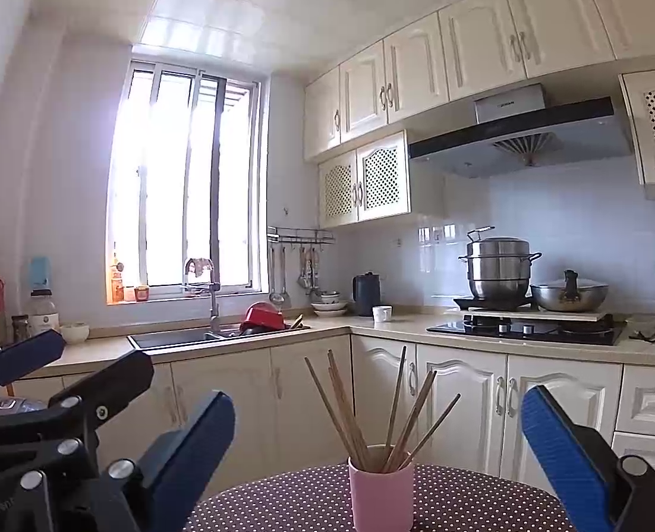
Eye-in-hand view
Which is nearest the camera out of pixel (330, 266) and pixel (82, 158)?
pixel (82, 158)

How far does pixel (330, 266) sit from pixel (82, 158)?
5.3 ft

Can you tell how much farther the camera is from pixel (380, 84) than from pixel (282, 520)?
4.4 ft

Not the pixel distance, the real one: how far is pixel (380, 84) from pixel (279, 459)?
6.2 ft

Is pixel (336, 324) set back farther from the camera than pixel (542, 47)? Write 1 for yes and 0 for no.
1

